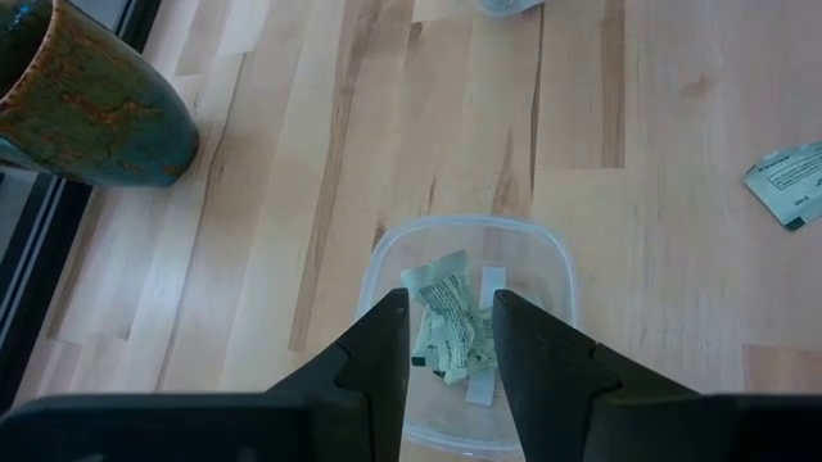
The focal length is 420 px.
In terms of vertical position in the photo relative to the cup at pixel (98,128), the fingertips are further down.
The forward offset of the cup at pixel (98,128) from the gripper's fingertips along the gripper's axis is 6 inches.
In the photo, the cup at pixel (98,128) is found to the left of the gripper.
